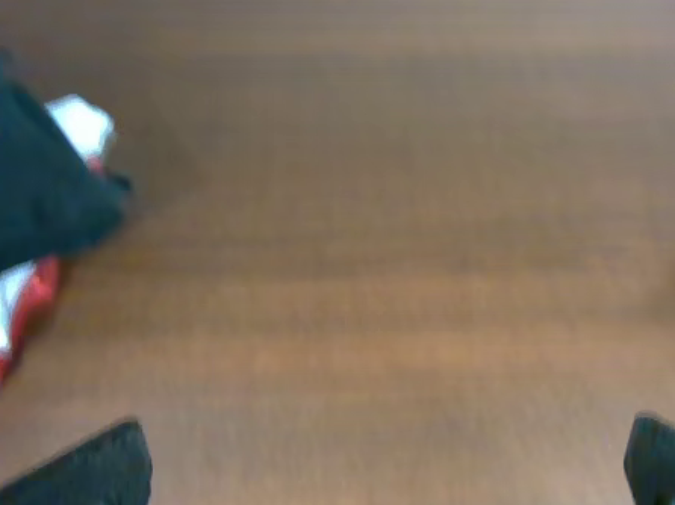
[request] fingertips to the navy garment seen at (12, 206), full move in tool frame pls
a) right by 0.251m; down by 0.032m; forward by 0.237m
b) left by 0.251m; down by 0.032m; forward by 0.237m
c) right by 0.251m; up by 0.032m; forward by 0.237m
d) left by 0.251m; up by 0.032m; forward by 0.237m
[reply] b) left by 0.251m; down by 0.032m; forward by 0.237m
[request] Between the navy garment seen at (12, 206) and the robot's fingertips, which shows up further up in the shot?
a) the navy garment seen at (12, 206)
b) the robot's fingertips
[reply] a) the navy garment seen at (12, 206)
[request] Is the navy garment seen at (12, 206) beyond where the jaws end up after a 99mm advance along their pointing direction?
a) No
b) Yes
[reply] b) Yes
